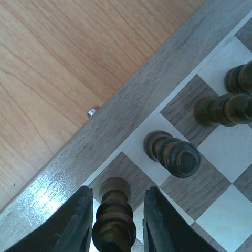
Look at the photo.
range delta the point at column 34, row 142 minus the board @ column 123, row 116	2.2 cm
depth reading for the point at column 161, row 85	11.7 cm
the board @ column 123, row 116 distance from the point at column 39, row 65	7.1 cm
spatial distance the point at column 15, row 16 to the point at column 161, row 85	10.9 cm
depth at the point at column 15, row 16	13.5 cm
